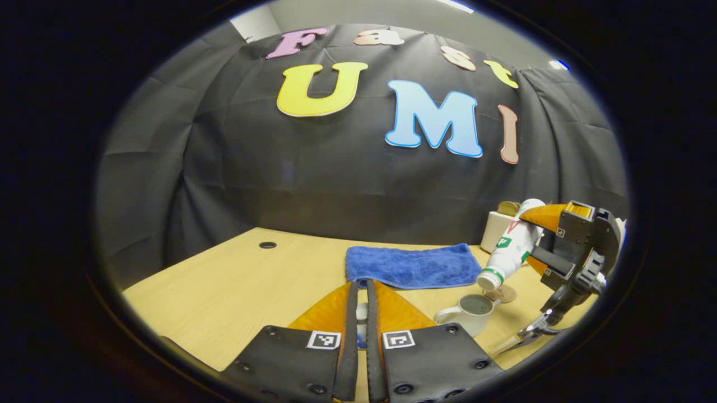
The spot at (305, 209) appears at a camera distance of 665 mm.
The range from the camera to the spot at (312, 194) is 651 mm.
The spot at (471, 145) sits 592 mm from the camera.
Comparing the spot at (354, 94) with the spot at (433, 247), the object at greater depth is the spot at (433, 247).
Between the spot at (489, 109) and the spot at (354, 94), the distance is 608 mm.
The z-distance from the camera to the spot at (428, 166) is 620 mm.
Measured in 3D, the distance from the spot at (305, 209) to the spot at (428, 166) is 491 mm.
